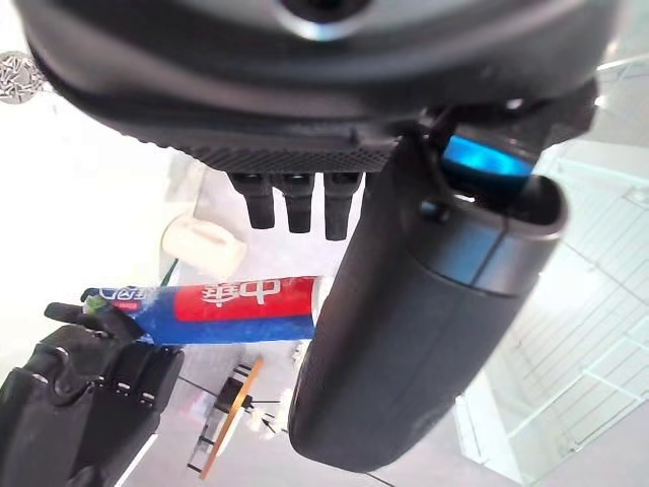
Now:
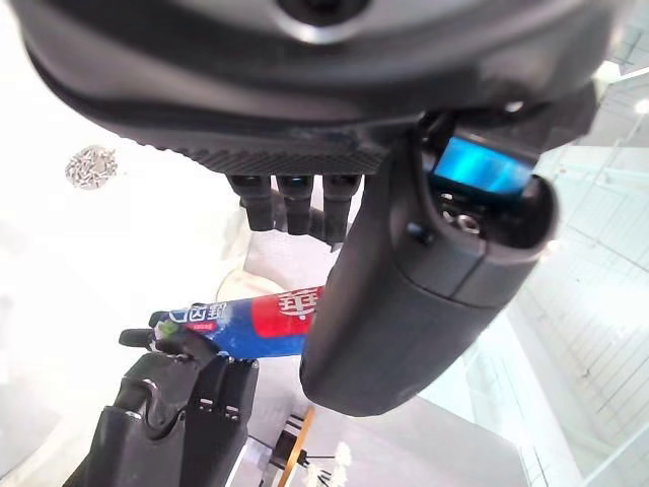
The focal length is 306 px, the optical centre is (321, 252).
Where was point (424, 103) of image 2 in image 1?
on the gripper
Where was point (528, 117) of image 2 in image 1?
on the gripper
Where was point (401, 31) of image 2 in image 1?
on the gripper
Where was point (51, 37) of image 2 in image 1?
on the gripper
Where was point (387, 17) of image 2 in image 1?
on the gripper
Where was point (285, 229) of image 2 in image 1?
on the gripper
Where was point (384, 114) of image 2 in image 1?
on the gripper
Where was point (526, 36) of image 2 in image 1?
on the gripper
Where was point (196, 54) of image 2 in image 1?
on the gripper
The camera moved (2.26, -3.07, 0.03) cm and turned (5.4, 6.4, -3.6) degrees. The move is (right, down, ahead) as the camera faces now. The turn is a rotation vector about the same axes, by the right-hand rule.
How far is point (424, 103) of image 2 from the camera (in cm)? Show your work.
Match in image 1: it moves with the camera, so can't triangulate
Depth by eye ≈ 5.1 cm
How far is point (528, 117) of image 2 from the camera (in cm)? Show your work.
Match in image 1: it moves with the camera, so can't triangulate
Depth by eye ≈ 5.7 cm
